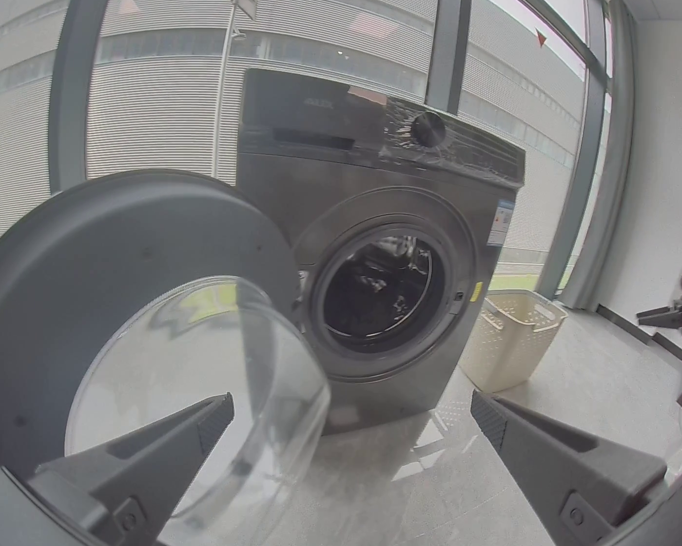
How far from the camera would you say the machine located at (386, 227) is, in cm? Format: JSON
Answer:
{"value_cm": 43.5}
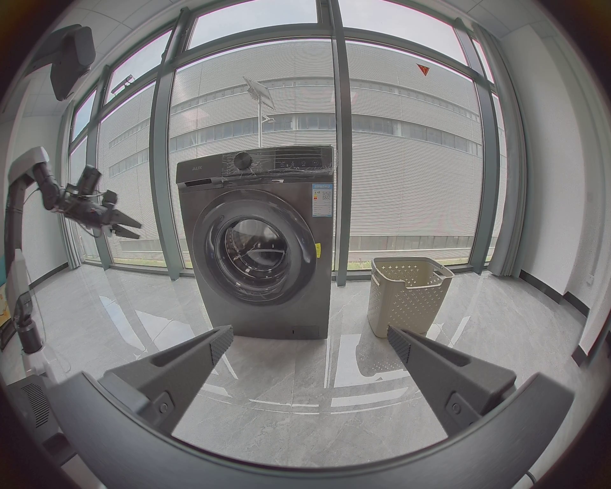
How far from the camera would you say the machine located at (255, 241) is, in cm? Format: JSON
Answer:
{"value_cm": 65.6}
